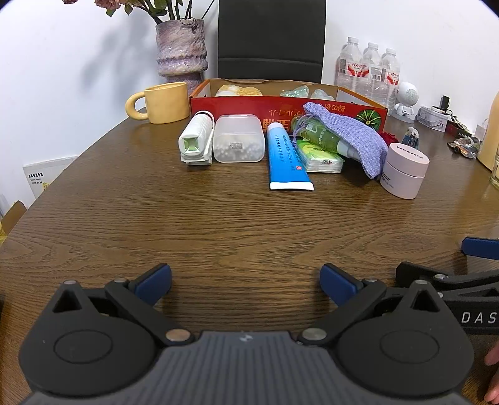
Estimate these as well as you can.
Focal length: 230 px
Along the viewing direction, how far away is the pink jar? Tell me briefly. Somewhere near 8.4 inches.
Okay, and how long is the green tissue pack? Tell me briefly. Maybe 2.3 inches.
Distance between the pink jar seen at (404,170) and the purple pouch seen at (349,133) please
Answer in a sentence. I'd say 3.0 inches.
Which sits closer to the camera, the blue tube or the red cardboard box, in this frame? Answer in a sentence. The blue tube is nearer.
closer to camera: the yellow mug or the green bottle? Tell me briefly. the green bottle
